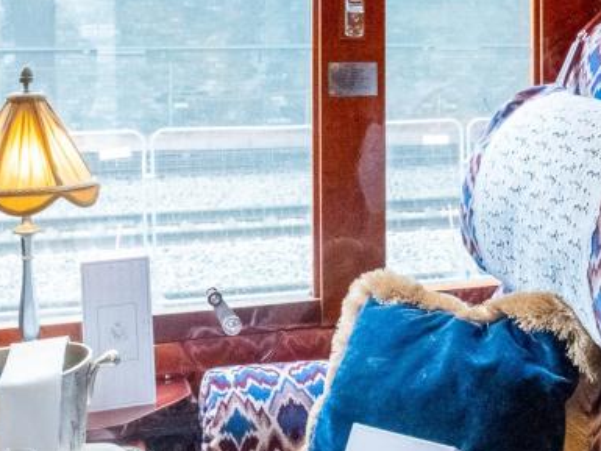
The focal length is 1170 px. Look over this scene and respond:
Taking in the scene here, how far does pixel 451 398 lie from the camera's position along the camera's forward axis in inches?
74.5

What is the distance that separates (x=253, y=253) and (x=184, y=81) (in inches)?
15.9

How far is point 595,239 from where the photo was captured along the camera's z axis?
171cm

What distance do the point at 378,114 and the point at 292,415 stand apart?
0.73 meters

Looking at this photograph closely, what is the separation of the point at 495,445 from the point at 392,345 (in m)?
0.27

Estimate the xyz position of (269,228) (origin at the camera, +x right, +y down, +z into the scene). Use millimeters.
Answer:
(-67, 7, 2619)

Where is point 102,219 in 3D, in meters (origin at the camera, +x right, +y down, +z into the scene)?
(-0.42, -0.01, 2.58)

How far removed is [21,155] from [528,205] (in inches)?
35.6

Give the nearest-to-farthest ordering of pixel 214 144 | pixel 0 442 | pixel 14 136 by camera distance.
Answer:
pixel 0 442 → pixel 14 136 → pixel 214 144

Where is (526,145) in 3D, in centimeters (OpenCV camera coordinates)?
(41, -14, 209)

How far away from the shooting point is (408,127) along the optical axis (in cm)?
265

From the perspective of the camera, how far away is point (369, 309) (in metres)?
2.12

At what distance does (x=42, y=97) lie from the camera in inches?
86.4

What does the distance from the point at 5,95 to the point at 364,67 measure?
0.74 m

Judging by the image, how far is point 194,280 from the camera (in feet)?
8.44

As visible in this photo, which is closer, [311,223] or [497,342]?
[497,342]

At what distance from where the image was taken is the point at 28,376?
1.84 meters

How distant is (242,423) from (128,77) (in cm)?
78

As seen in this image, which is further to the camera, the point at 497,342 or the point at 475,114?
the point at 475,114

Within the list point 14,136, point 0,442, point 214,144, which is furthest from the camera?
point 214,144

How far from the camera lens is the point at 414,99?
2647 millimetres

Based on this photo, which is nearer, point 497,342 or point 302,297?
point 497,342

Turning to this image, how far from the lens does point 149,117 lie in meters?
2.51
